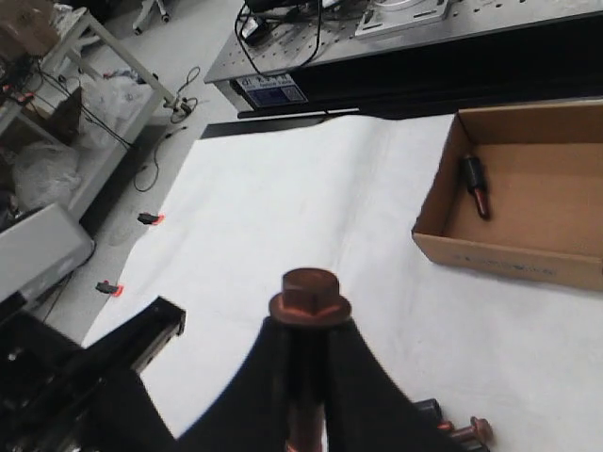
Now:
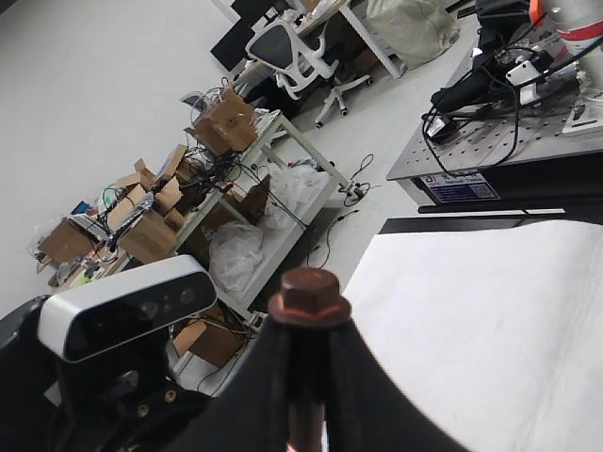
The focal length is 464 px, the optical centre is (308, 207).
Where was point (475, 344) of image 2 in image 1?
[283, 227]
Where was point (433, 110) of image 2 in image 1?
[246, 10]
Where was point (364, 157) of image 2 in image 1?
[189, 70]
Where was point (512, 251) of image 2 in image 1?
[314, 146]
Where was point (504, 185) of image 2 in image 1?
[310, 88]
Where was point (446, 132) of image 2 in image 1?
[259, 33]
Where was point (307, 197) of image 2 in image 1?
[128, 112]
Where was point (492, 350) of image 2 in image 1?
[296, 230]
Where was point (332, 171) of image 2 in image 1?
[154, 84]
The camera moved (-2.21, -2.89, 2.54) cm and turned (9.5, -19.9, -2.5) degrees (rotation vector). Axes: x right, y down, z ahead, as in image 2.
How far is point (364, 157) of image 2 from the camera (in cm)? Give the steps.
Match in image 1: (189, 70)
Lens distortion: small
With the camera's turn undone = (189, 70) rotated by (-9.5, 19.9, 2.5) degrees = (358, 152)
Parallax in x = 358 - 364 = -6 px, too small to triangulate
Depth ≈ 270.5 cm
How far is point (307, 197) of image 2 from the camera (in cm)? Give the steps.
Match in image 1: (128, 112)
Lens distortion: small
With the camera's turn undone = (128, 112) rotated by (-9.5, 19.9, 2.5) degrees = (302, 191)
Parallax in y = 191 - 197 = -6 px, too small to triangulate
Depth ≈ 242.3 cm
